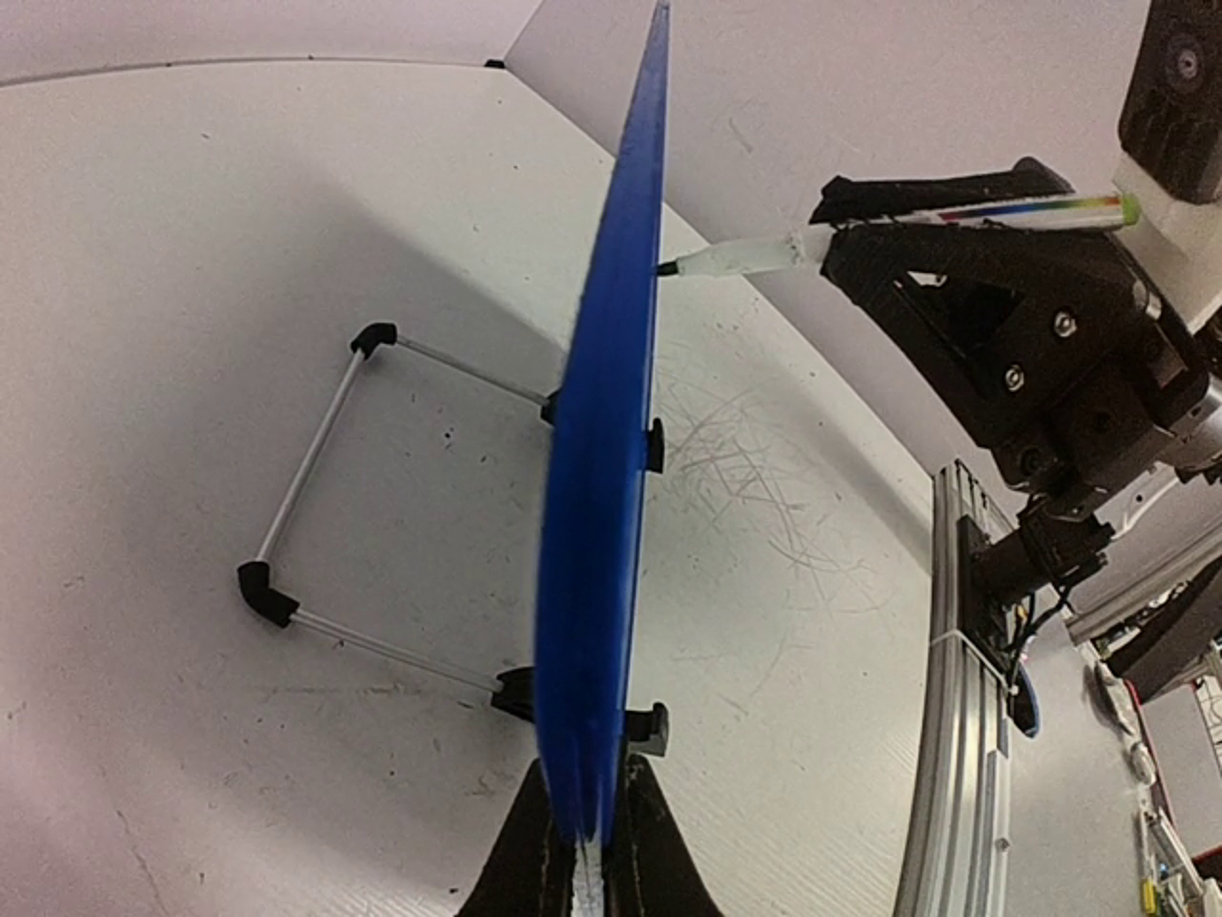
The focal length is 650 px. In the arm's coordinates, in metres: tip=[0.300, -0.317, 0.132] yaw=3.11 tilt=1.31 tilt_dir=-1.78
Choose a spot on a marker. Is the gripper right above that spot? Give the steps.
Marker: at (1066, 211)
Where the gripper would land: (373, 860)
Offset right in the picture ~ 0.069 m
Offset up in the picture ~ 0.102 m
Picture right, in the arm's axes = (cos(yaw), sin(yaw)) = (cos(3.11), sin(3.11)) = (-1.000, 0.032)
Picture up, in the arm's axes = (-sin(yaw), cos(yaw)) = (-0.032, -1.000)
Move = offset right * picture right + offset up * picture up = 0.069 * (-1.000, 0.032) + 0.102 * (-0.032, -1.000) = (-0.072, -0.100) m
New position = tip + move = (0.300, -0.317) + (-0.072, -0.100) = (0.228, -0.417) m
Distance to move = sqrt((-0.072)**2 + (-0.100)**2) = 0.123 m
Lined up (within 0.02 m)? 0.123 >= 0.02, so no
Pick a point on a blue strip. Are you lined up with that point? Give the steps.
Blue strip: at (596, 476)
Where the gripper would land: (373, 860)
Offset right in the picture ~ -0.034 m (as if seen from straight overhead; perspective puts the point's pixel right of the landing spot)
Offset up in the picture ~ 0.006 m
Picture right, in the arm's axes = (cos(yaw), sin(yaw)) = (cos(3.11), sin(3.11)) = (-1.000, 0.032)
Picture up, in the arm's axes = (-sin(yaw), cos(yaw)) = (-0.032, -1.000)
Move = offset right * picture right + offset up * picture up = -0.034 * (-1.000, 0.032) + 0.006 * (-0.032, -1.000) = (0.034, -0.007) m
New position = tip + move = (0.300, -0.317) + (0.034, -0.007) = (0.334, -0.324) m
Distance to move = sqrt(0.034**2 + (-0.007)**2) = 0.035 m
Lined up (within 0.02 m)? 0.035 >= 0.02, so no
